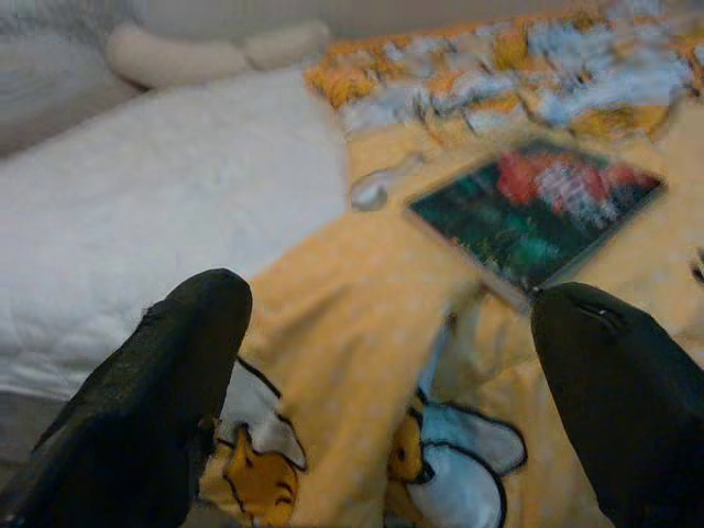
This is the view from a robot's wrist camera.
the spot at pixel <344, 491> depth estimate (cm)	34.1
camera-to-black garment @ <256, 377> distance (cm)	Not in view
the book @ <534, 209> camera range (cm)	39.4
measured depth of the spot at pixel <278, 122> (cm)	88.1
